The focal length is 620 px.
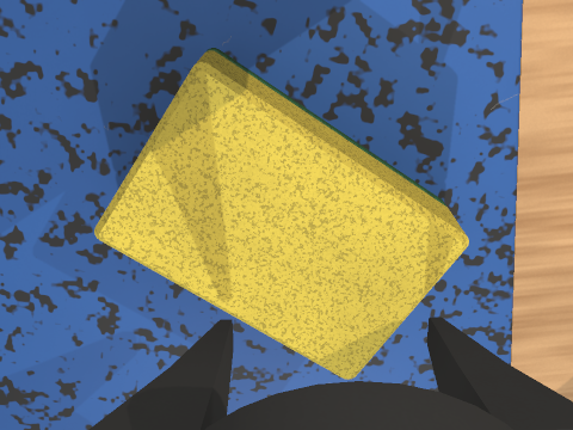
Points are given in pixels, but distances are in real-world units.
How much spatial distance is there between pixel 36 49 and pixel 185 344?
0.116m

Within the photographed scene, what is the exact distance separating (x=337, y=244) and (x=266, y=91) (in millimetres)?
50

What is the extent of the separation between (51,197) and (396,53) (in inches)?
4.91

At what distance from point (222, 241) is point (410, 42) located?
8.5 cm

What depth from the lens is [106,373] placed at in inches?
9.44

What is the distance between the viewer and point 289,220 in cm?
18.0

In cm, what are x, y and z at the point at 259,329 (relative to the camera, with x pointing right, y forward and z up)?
(-0.8, 19.5, -3.6)

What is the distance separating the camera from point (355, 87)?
7.83 inches

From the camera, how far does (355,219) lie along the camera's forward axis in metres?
0.180

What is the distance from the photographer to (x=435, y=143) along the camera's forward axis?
206mm

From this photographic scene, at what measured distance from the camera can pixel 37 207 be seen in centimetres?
21.4

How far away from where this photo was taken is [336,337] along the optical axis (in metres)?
0.195

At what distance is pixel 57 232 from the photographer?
217 mm

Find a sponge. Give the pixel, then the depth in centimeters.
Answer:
(281,219), 18.0 centimeters

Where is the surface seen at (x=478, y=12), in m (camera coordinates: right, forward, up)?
(0.059, 0.190, 0.062)
